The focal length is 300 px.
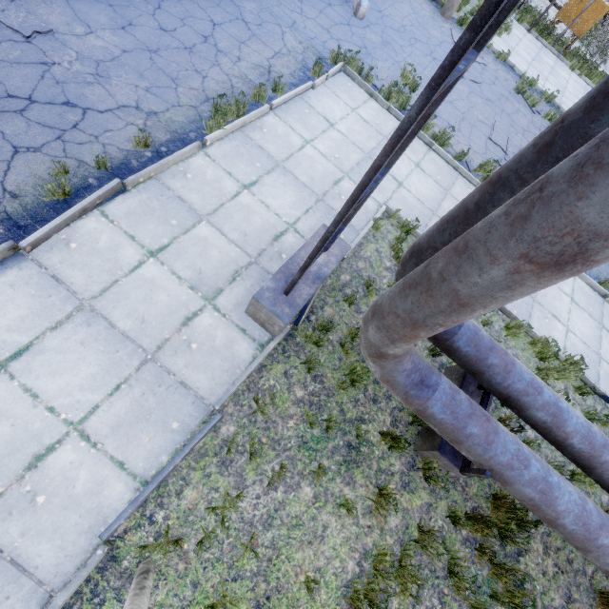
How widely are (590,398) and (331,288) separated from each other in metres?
5.99

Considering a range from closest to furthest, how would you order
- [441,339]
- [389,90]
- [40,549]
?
[40,549] → [441,339] → [389,90]

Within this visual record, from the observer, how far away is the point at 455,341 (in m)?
3.97

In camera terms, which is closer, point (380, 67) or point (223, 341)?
point (223, 341)

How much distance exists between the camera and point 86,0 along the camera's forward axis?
221 inches

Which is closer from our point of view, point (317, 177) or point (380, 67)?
point (317, 177)

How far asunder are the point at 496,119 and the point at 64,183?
39.2 ft

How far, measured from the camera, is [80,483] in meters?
3.05

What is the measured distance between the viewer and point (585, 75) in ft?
51.9

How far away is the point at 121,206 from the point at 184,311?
180cm

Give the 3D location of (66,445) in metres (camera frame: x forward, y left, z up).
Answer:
(3.12, 2.44, -1.45)

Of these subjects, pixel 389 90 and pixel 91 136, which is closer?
pixel 91 136

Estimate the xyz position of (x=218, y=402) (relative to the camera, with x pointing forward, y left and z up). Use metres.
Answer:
(3.65, 1.03, -1.17)

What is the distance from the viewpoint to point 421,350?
5203mm

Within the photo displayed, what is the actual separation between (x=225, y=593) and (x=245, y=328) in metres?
2.81

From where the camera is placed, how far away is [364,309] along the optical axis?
16.8ft

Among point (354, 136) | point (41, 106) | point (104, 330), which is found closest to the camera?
point (104, 330)

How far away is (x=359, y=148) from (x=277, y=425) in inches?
236

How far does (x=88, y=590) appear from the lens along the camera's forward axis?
9.14ft

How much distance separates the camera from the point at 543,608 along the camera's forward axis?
13.8 ft

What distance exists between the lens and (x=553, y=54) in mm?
15555

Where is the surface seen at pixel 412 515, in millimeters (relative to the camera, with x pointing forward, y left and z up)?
(4078, -1446, -2823)

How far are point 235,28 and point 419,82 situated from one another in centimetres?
544
